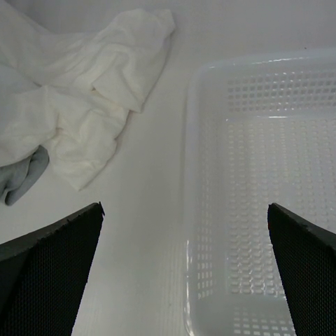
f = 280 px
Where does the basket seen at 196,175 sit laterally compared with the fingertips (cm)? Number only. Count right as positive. 1.3
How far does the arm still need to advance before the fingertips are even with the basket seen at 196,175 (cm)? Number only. 12.8
